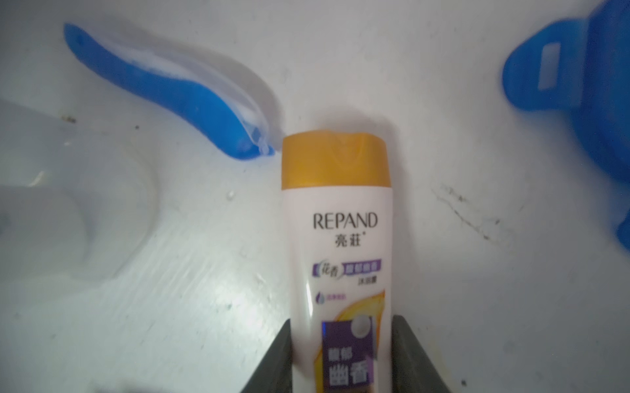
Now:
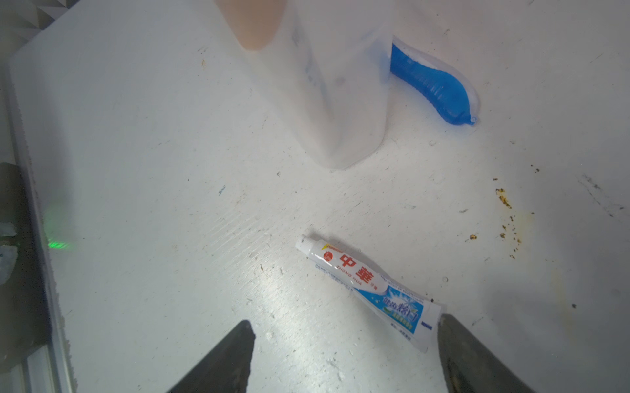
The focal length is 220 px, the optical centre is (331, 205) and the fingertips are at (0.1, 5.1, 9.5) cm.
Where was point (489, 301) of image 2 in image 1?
out of view
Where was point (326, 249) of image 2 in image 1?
out of view
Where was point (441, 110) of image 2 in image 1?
[218, 143]
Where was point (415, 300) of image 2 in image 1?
out of view
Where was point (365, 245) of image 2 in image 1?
[176, 386]
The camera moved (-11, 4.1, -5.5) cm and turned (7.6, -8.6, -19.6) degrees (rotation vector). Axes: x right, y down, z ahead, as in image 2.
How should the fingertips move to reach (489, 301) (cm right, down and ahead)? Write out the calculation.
Same point in image 1: out of view, so can't triangulate
Depth by eye ≈ 14.2 cm
Right of the camera ≈ 10.1 cm
Down from the camera ≈ 5.8 cm
Offset = (right, down, depth) - fingertips = (10.1, 5.8, 14.2) - (0.1, 5.1, 9.5) = (10.0, 0.7, 4.7) cm
Between the fingers? no
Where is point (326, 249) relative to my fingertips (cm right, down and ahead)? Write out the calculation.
Same point in image 1: out of view, so can't triangulate
Depth by eye ≈ 15.8 cm
Right of the camera ≈ -0.4 cm
Down from the camera ≈ 2.9 cm
Offset = (right, down, depth) - fingertips = (-0.4, 2.9, 15.8) - (0.1, 5.1, 9.5) = (-0.5, -2.2, 6.3) cm
Between the fingers? no
